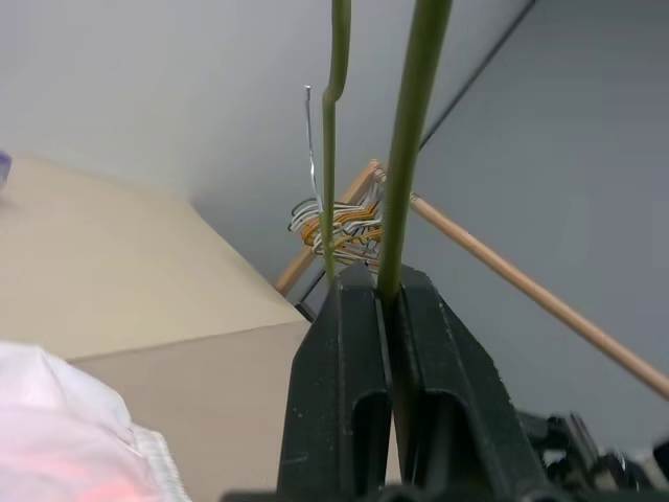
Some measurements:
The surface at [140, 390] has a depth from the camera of 13.9 in.
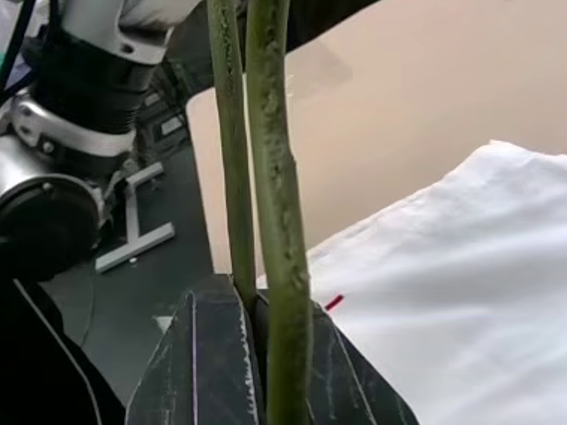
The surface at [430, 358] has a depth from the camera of 11.9 in.
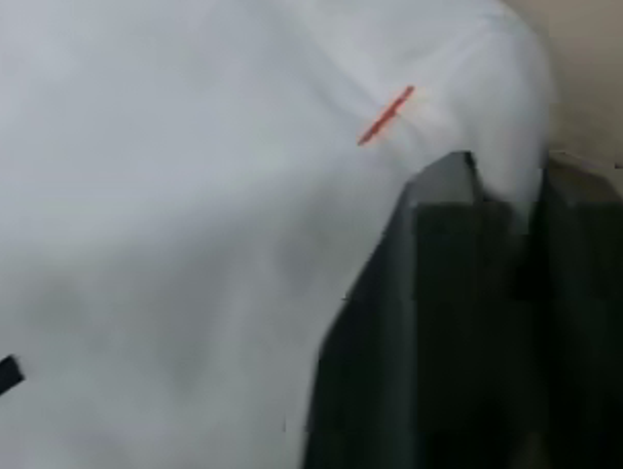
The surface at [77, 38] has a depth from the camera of 4.5 in.
